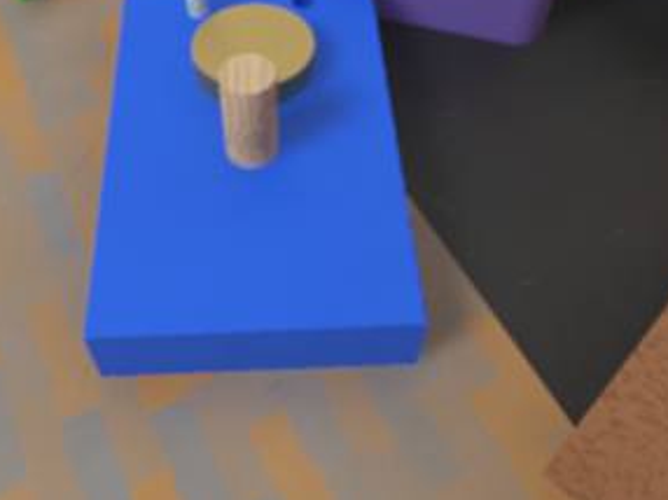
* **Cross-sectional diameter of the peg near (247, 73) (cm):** 1.9
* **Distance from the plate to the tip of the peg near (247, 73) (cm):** 3.7
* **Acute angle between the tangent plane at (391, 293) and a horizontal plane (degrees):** 0
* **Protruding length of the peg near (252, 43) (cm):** 1.2
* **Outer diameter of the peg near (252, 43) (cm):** 4.7
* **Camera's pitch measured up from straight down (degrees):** 34
